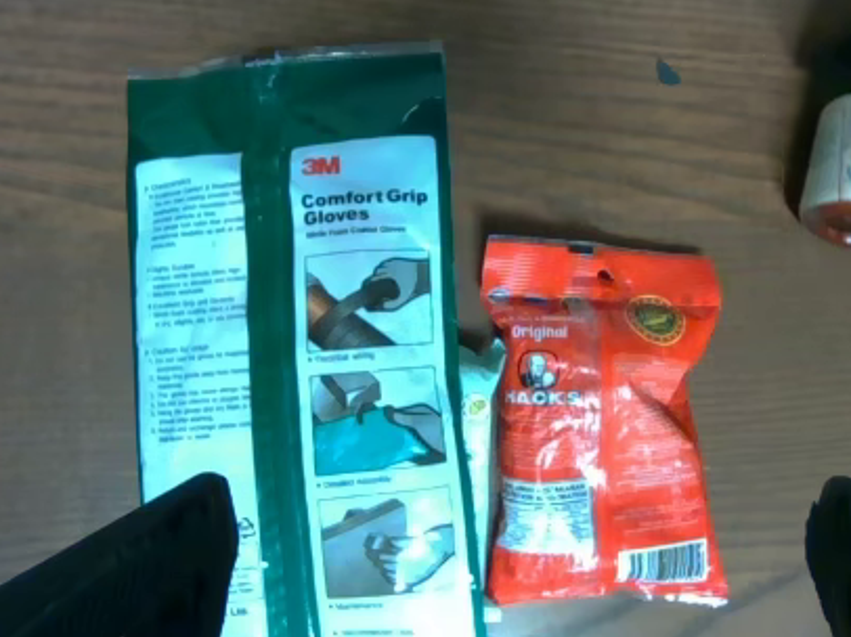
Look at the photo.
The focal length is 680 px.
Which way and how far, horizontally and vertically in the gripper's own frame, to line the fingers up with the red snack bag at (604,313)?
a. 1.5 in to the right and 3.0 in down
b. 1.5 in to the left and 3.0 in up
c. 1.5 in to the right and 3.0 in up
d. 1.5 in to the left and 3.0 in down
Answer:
a.
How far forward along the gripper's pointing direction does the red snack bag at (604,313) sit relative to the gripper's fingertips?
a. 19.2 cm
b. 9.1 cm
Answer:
a.
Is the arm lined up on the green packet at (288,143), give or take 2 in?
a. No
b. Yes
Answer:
a.
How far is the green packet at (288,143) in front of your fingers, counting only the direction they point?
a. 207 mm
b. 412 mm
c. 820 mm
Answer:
a.
